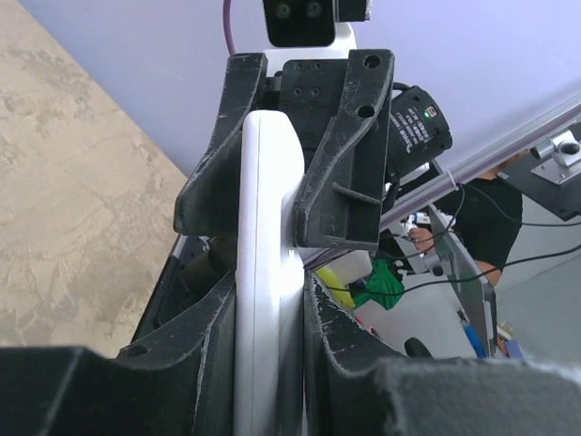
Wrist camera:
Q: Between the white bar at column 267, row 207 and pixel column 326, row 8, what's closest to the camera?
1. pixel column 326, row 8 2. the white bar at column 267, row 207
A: 2
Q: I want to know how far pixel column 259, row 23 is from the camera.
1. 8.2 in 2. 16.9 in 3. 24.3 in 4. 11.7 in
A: 3
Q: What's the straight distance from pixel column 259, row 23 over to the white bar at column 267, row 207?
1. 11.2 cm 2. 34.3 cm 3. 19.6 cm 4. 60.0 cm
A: 4
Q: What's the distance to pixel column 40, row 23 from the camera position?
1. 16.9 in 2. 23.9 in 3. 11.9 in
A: 2
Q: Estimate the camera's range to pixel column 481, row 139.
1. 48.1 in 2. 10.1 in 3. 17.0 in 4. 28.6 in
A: 4
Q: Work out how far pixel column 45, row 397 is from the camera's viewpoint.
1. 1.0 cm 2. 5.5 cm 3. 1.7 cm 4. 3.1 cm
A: 4
